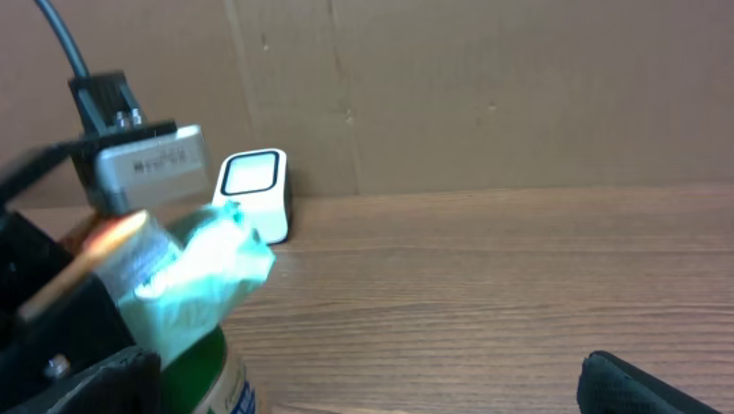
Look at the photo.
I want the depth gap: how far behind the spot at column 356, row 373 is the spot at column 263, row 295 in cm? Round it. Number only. 11
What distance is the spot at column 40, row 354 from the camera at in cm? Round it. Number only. 13
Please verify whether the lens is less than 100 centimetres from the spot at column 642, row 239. Yes.
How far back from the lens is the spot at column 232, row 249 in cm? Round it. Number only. 18
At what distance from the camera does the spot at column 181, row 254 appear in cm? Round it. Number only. 17
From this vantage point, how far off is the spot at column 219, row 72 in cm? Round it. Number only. 63
